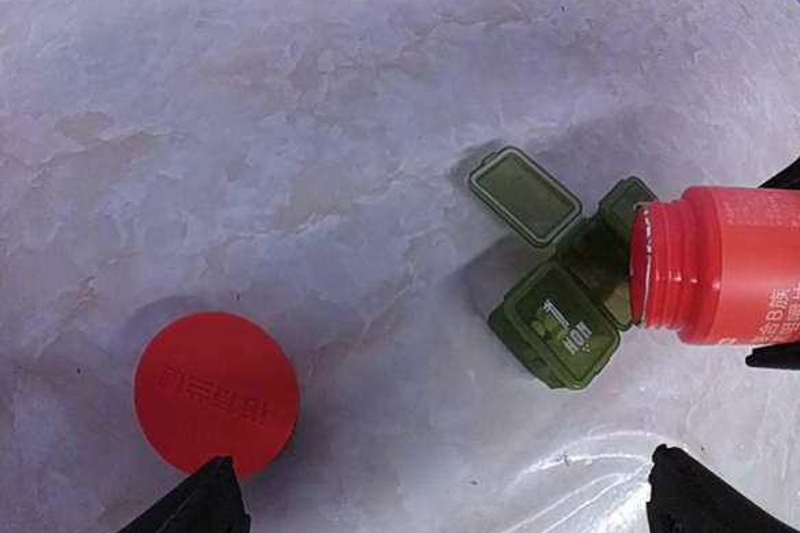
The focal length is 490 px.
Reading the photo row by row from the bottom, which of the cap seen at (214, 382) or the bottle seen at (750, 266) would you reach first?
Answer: the cap
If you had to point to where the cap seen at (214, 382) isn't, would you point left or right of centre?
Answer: right
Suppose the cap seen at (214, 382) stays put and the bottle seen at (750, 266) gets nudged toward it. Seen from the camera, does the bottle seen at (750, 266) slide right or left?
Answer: left
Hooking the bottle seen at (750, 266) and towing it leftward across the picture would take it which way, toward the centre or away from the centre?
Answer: toward the centre
